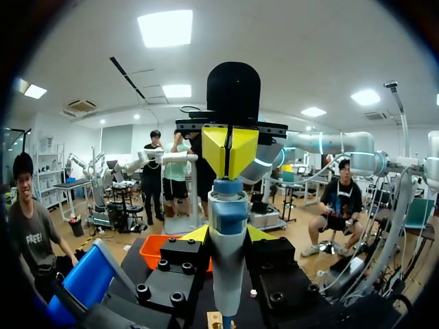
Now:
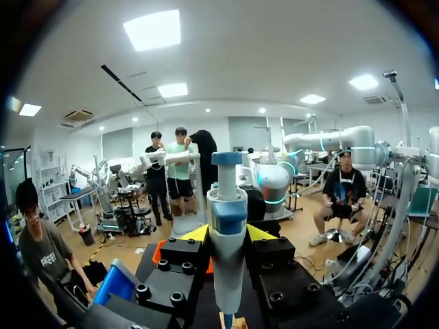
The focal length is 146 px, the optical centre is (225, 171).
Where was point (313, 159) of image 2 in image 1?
[309, 171]
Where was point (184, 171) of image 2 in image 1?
[180, 172]
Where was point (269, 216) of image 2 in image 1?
[262, 224]
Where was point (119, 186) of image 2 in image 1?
[114, 180]
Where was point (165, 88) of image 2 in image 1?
[170, 87]
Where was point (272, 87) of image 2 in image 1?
[275, 97]
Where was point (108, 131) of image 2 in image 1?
[108, 126]
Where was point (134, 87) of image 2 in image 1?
[139, 83]
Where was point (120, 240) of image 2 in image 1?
[109, 235]
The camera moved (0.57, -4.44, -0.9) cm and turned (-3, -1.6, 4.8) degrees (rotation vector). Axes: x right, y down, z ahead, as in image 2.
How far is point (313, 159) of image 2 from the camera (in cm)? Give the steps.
Same point in image 1: (309, 171)
Lens distortion: too large to triangulate
Depth by eye ≈ 429.6 cm
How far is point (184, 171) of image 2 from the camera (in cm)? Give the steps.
Same point in image 1: (180, 172)
Lens distortion: small
With the camera's turn undone = (180, 172) rotated by (3, 1.6, -4.8) degrees = (184, 168)
Shift in y = 168 - 171 = -3 px, too small to triangulate
Depth by eye ≈ 247.7 cm
